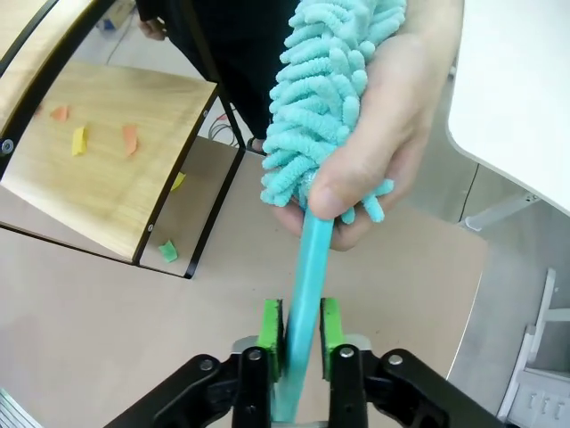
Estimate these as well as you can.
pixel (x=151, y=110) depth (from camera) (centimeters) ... 31
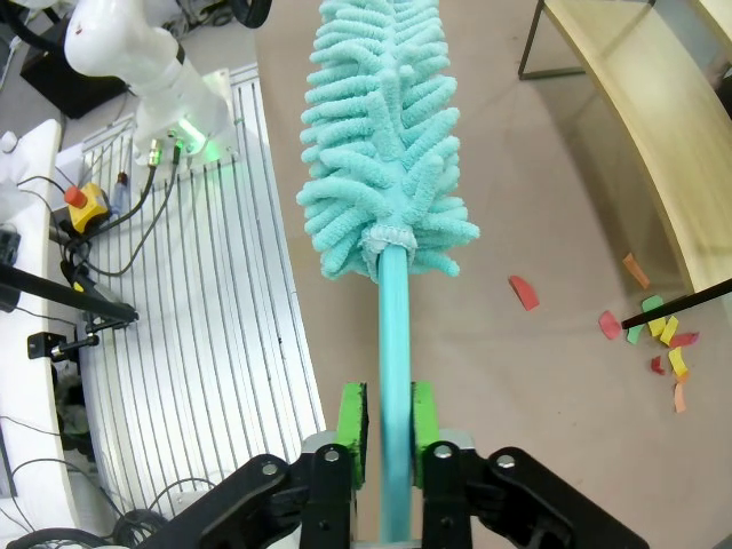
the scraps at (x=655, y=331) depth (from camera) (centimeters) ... 45
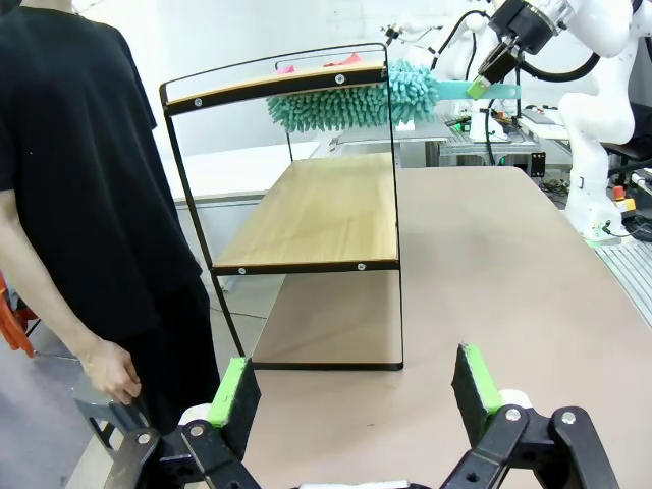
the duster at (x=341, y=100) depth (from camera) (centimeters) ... 54
